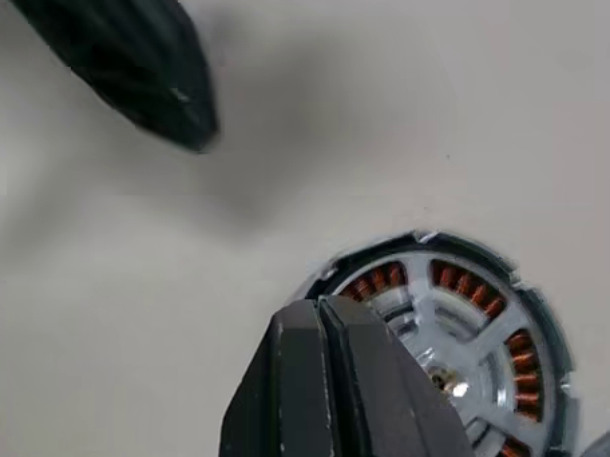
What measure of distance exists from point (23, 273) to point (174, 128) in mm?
72

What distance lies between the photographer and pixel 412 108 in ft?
0.606

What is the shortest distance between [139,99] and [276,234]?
0.060 m

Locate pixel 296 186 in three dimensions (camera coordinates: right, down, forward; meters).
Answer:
(-0.003, -0.014, 0.176)

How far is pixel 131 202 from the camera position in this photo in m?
0.170

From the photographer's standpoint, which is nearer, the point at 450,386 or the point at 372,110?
the point at 450,386

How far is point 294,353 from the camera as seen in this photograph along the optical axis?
0.243ft

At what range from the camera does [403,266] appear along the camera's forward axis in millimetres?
144

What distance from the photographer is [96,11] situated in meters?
0.118

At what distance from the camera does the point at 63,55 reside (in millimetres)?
129

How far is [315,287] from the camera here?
146mm

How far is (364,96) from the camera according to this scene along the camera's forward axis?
188mm

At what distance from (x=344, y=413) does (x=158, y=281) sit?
108mm

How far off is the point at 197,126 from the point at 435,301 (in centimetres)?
7.6

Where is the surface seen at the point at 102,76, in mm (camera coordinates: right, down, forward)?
(-51, -38, 130)

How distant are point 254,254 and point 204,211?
22mm

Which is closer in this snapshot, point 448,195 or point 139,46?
point 139,46

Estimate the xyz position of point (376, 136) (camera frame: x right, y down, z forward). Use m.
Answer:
(0.023, -0.030, 0.178)

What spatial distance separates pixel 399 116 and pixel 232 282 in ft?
0.258

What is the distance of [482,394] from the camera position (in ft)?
0.436
